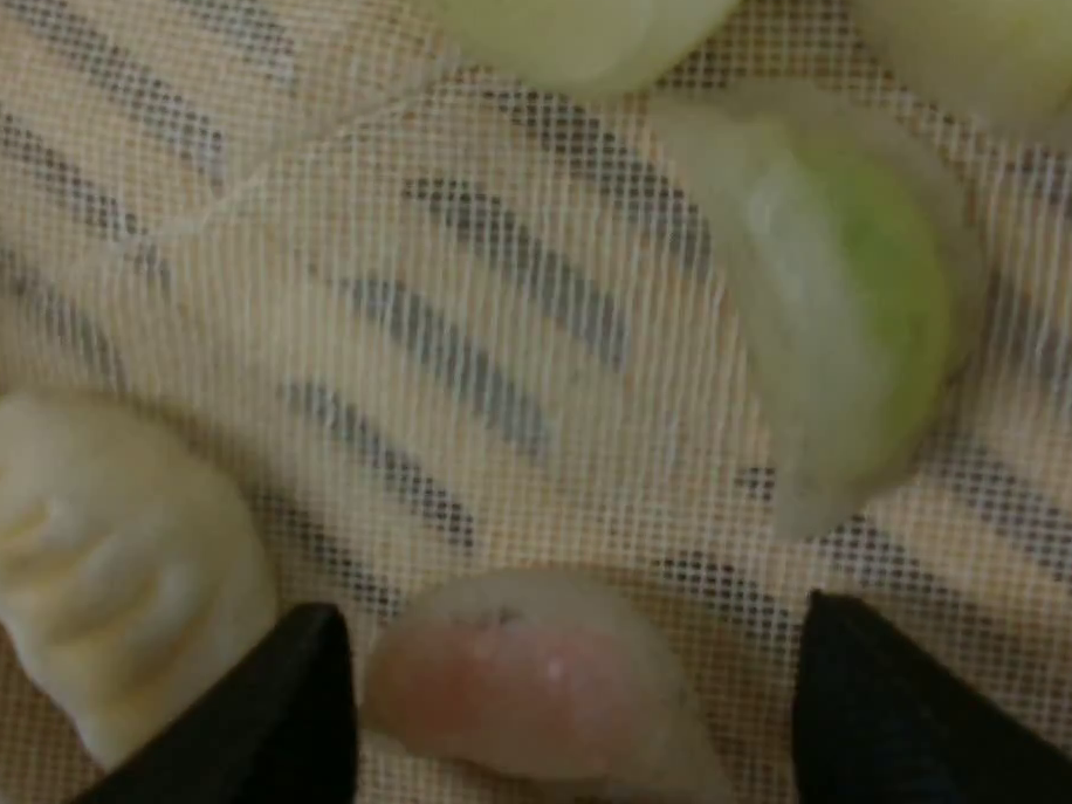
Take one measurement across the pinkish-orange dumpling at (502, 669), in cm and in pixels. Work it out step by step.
Physical size: about 3.7 cm
Edges: (375, 645), (696, 706)
Size in pixels = sqrt((696 - 375)^2 + (706 - 645)^2) = 327 px
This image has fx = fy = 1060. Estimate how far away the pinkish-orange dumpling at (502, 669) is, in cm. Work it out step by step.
Depth = focal length * physical size / size in pixels = 1060 * 3.7 / 327 = 12.0 cm
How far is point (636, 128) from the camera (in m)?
0.114
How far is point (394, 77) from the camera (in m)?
0.118
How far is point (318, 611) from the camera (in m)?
0.110
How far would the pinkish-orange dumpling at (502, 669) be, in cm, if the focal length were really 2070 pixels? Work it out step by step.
Depth = focal length * physical size / size in pixels = 2070 * 3.7 / 327 = 23.4 cm
